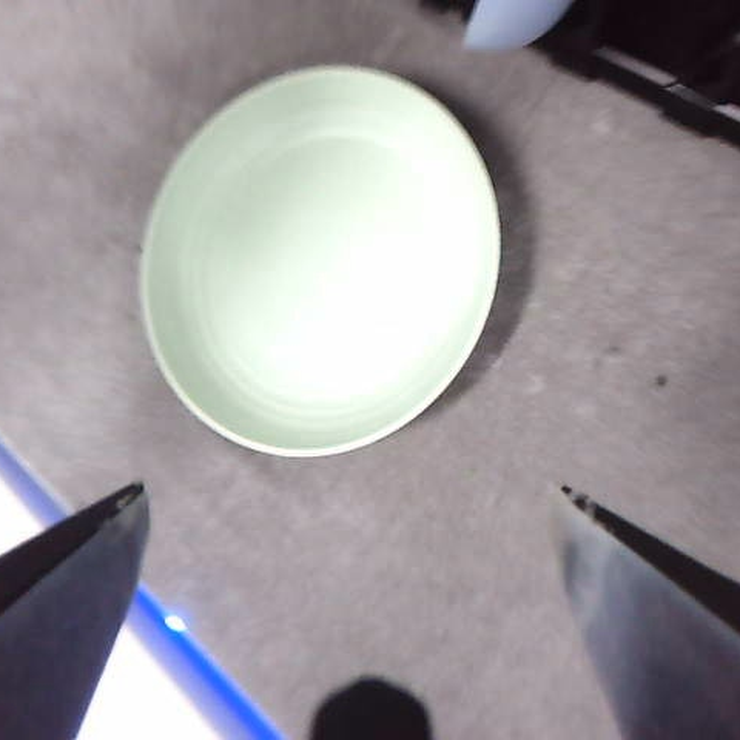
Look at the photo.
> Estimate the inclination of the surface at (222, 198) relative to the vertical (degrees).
58
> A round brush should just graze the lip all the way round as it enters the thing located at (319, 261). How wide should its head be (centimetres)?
19
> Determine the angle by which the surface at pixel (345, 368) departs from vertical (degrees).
89
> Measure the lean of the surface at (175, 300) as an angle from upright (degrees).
50
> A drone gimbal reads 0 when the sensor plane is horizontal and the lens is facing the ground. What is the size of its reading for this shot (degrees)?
21
